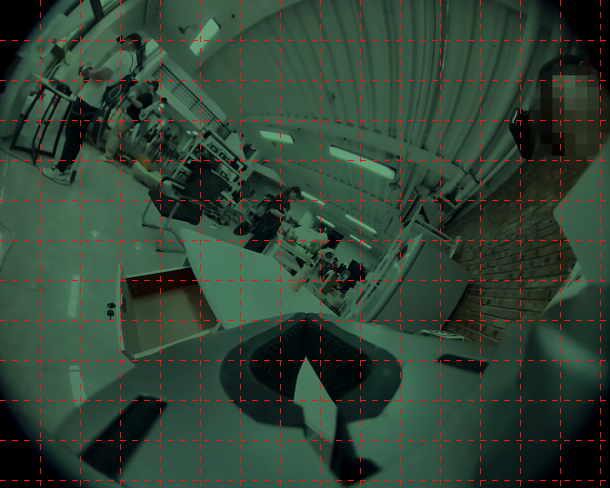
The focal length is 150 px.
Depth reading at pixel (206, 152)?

3.41 metres

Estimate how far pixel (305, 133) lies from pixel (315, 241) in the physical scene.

3.31 metres

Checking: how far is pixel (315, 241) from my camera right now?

0.66 metres

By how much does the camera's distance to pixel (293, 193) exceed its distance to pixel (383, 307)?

1.28 metres

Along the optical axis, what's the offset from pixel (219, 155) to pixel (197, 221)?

-2.19 metres

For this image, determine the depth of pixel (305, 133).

2.88 metres

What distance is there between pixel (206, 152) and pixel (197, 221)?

3.43 metres

